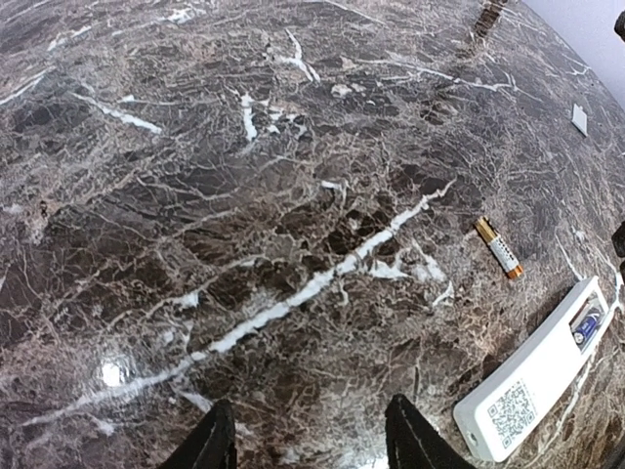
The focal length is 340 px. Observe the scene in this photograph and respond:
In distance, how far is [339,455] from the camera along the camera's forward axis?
0.12m

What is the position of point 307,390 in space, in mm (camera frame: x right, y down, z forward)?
(1, 67, 136)

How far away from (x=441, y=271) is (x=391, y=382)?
0.220 feet

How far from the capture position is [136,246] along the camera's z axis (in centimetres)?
14.8

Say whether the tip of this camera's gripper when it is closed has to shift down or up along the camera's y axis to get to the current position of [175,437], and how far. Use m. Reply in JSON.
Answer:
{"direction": "down", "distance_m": 0.031}

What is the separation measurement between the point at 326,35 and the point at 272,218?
7.15 inches

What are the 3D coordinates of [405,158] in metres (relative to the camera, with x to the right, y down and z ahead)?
(0.064, -0.048, 0.201)

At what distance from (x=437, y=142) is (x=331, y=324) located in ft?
0.48

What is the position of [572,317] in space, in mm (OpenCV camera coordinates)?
(162, 49, 153)

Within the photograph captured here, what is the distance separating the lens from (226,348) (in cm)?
13.7

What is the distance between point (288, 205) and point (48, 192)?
0.452 ft

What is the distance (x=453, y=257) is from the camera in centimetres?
17.7

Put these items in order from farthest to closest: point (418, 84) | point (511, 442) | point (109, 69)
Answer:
point (418, 84)
point (109, 69)
point (511, 442)

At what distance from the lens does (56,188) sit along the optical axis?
15.1 cm

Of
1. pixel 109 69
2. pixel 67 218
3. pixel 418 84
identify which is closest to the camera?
pixel 67 218

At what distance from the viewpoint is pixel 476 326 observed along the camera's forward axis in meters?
0.16

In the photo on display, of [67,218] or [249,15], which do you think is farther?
[249,15]

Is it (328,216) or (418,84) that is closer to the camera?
(328,216)

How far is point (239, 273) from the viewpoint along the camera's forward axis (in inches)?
6.01

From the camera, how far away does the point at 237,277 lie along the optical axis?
0.15 m

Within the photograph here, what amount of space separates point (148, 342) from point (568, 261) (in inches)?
10.86

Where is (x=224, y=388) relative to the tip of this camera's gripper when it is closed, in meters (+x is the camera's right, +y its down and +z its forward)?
(-0.036, 0.011, 0.037)

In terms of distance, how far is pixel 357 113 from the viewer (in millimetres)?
210

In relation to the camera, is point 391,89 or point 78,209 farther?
point 391,89

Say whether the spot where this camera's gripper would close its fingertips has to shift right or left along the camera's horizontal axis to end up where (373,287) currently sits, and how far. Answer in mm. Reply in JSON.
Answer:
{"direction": "right", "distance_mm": 32}

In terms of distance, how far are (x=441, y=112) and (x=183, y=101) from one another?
0.19 meters

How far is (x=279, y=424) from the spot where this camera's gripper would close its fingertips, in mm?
46
